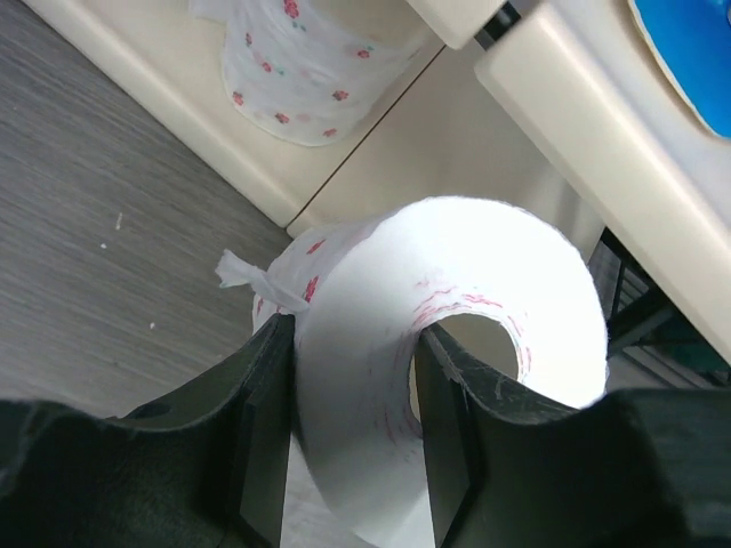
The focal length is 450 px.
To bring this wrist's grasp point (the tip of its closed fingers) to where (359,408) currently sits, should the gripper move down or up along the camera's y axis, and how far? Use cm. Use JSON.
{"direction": "down", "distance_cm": 1.8}

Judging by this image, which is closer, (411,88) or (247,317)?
(247,317)

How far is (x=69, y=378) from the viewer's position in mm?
250

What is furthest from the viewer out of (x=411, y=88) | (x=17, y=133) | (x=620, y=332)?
(x=411, y=88)

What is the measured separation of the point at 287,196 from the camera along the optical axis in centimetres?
29.7

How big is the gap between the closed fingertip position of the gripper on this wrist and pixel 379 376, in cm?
2.7

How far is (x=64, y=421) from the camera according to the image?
37mm

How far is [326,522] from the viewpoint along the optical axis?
11.79 inches

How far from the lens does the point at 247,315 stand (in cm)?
29.9

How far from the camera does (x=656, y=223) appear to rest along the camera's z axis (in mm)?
140

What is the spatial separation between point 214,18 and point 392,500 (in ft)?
1.01

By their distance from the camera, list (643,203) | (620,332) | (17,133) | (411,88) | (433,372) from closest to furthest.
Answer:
(433,372) → (643,203) → (17,133) → (620,332) → (411,88)

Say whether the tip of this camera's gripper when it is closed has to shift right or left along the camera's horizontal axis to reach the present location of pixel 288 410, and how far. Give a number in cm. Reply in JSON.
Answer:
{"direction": "left", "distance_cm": 1.9}

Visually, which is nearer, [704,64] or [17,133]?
[704,64]

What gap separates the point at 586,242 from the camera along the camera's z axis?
0.42 metres

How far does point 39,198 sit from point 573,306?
287 millimetres

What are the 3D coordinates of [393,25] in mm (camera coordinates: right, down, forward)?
(13, -120, 213)

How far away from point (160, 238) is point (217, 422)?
0.809 ft

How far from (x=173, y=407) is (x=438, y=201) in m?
0.09

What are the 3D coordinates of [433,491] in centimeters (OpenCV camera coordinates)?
(1.7, 5.5, 11.5)

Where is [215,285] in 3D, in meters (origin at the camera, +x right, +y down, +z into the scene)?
(-0.099, 0.006, 0.293)

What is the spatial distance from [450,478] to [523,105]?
10.4 cm

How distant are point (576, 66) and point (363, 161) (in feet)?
0.69

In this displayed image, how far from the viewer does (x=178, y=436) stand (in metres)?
0.05

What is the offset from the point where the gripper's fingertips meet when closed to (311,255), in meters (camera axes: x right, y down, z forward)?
(-0.016, -0.026, 0.005)

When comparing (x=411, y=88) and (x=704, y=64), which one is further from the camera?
(x=411, y=88)

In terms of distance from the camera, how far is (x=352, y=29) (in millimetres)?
210
